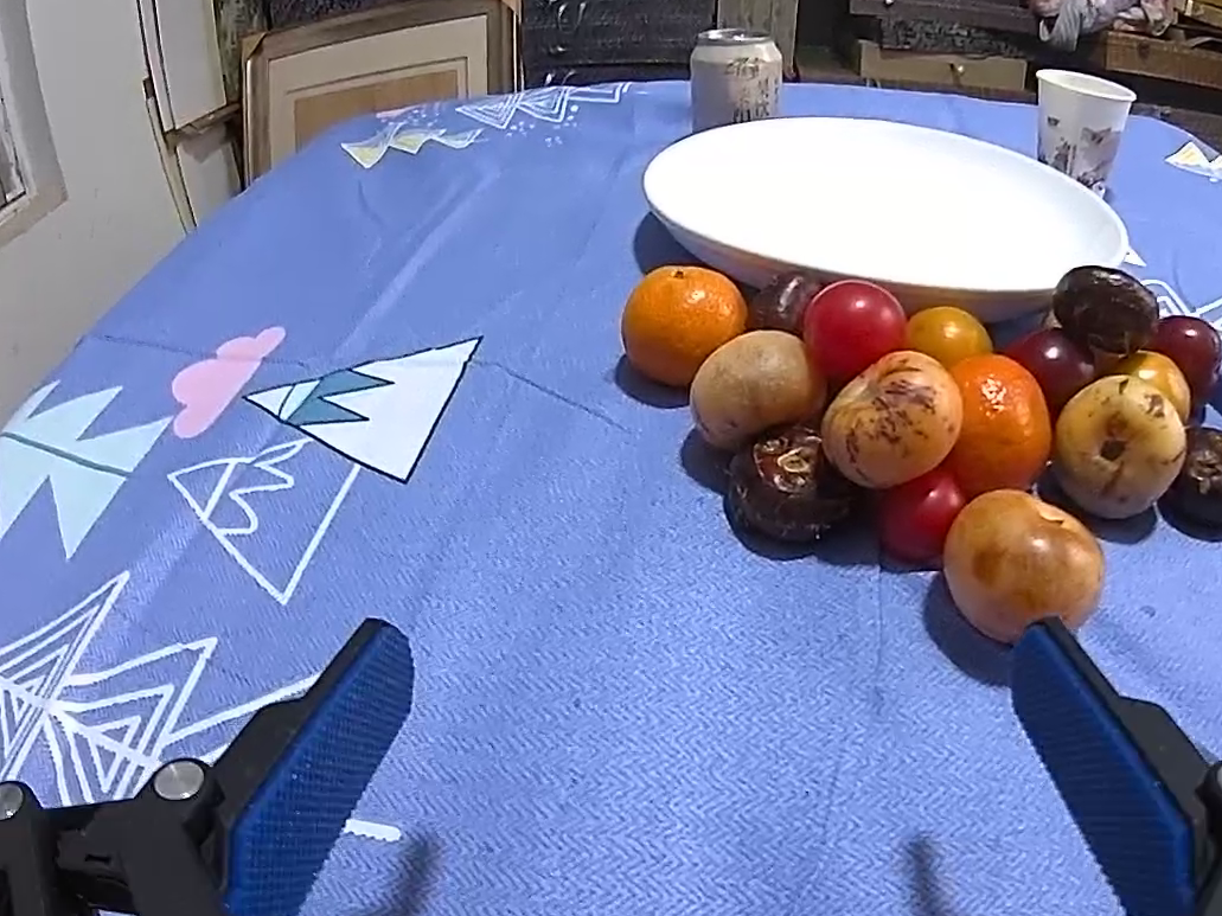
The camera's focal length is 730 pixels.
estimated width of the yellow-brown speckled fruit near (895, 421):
3.9 cm
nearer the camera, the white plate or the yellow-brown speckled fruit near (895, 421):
The yellow-brown speckled fruit
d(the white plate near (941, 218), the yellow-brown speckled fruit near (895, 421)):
25.6 cm
